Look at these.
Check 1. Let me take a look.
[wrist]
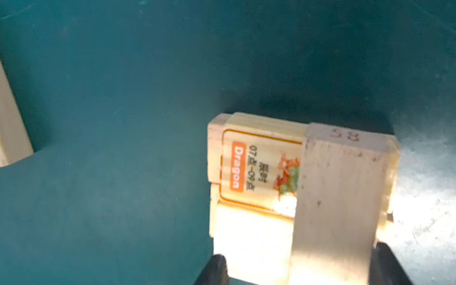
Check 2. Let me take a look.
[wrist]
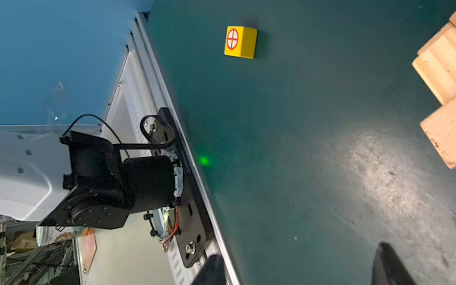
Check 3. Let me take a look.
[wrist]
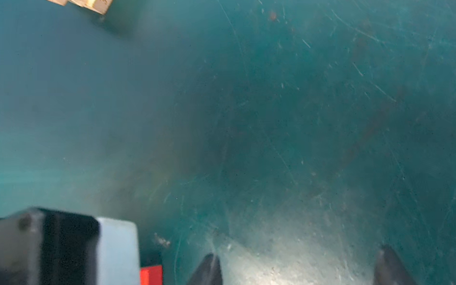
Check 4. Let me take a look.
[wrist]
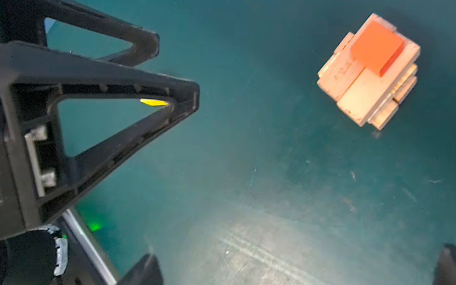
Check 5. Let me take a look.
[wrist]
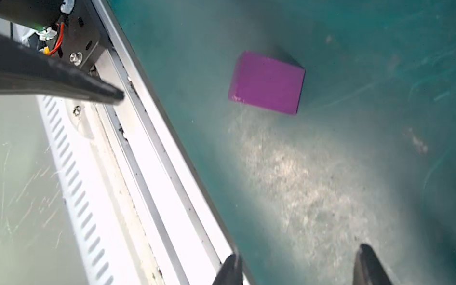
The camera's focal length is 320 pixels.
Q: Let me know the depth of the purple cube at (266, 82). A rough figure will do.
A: It's roughly 20 centimetres from the lens.
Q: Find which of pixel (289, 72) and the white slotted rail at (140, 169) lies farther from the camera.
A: It would be the white slotted rail at (140, 169).
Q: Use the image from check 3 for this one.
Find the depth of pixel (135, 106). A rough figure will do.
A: About 27 centimetres.
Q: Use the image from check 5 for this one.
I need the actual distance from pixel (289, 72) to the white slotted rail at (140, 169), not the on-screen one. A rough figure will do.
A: roughly 16 centimetres
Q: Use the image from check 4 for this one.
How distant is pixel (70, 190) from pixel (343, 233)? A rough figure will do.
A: Just about 21 centimetres.
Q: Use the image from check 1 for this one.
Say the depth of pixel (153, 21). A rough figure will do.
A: Maybe 15 centimetres.
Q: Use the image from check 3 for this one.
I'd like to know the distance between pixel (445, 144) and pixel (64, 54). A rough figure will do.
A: ~32 centimetres
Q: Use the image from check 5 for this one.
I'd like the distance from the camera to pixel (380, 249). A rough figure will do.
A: It's roughly 17 centimetres from the lens.
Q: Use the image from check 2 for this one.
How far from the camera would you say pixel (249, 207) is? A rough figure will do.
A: 35 centimetres from the camera.
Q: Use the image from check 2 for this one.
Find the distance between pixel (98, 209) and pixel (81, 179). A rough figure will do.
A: 3 centimetres or so.
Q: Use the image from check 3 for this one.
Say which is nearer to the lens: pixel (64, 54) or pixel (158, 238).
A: Pixel (158, 238) is nearer the lens.
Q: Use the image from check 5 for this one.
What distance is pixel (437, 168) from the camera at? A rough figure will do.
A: It's 15 centimetres away.
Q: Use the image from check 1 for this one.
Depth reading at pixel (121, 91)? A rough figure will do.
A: Close to 16 centimetres.
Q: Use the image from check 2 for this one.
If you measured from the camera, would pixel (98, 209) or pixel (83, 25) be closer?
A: Pixel (98, 209) is closer to the camera.
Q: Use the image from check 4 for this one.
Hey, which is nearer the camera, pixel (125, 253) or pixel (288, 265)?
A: Pretty sure it's pixel (288, 265).
